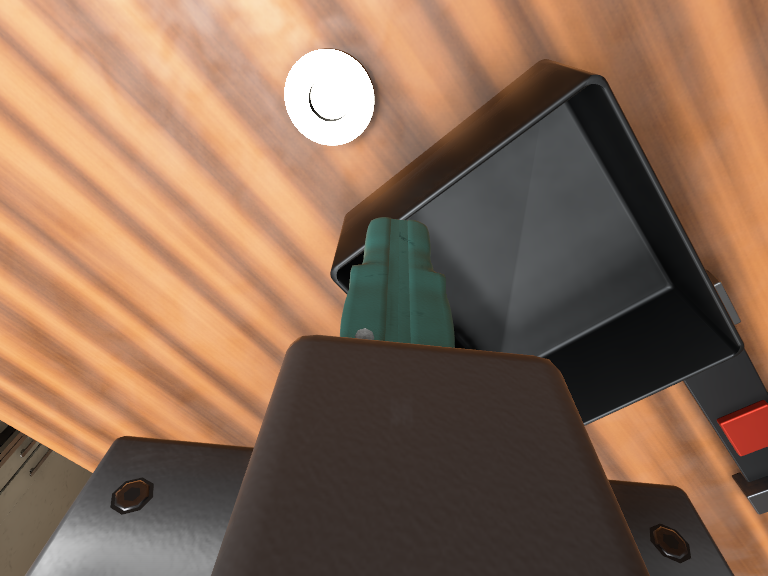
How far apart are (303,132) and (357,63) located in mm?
58

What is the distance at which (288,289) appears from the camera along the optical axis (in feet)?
1.275

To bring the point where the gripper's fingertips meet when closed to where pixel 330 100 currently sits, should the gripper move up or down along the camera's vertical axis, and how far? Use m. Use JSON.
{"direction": "up", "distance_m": 0.110}

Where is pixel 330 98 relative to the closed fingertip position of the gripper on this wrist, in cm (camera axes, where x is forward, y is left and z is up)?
(14.0, 4.1, 11.1)

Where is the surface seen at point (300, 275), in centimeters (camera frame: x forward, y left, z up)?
(38.1, 7.1, 1.1)

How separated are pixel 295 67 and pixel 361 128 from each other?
0.184 ft

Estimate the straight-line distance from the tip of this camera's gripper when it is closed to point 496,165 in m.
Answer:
0.186

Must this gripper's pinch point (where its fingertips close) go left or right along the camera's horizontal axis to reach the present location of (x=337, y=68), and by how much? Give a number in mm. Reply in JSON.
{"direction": "left", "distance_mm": 35}

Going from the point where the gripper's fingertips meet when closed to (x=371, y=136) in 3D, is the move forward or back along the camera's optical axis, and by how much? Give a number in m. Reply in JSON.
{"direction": "forward", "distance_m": 0.152}

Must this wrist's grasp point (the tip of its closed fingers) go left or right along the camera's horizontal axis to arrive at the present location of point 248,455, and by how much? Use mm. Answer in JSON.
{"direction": "left", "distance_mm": 23}

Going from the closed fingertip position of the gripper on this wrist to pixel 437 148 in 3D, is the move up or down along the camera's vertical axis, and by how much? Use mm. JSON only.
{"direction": "up", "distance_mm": 76}

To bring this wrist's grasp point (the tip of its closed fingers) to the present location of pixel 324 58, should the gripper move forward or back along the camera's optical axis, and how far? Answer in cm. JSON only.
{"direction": "forward", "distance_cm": 12.0}

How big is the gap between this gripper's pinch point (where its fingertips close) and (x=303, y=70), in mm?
184

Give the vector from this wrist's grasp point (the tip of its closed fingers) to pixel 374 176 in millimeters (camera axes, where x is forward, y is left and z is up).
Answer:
(167, 12, 65)

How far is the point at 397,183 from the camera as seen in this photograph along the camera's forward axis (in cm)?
30.9

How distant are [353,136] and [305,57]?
57 millimetres

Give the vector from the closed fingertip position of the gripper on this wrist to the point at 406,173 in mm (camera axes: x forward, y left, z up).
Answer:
(144, -11, 61)

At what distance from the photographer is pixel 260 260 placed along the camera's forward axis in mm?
375

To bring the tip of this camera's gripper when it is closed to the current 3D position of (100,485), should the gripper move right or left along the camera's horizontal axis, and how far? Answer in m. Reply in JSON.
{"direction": "left", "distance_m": 0.040}

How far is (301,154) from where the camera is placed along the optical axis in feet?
1.076
